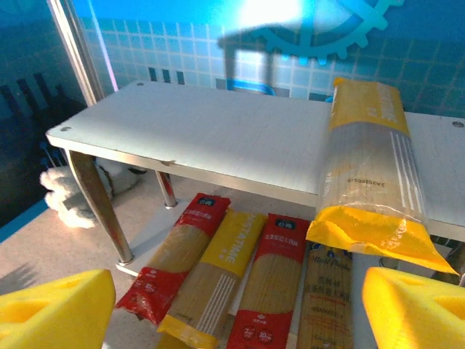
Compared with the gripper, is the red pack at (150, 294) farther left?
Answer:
Yes
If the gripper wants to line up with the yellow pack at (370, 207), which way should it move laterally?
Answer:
right
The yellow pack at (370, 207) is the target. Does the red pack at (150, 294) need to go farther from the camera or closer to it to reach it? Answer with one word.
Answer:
closer
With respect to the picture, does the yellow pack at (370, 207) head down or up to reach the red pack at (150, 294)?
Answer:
down
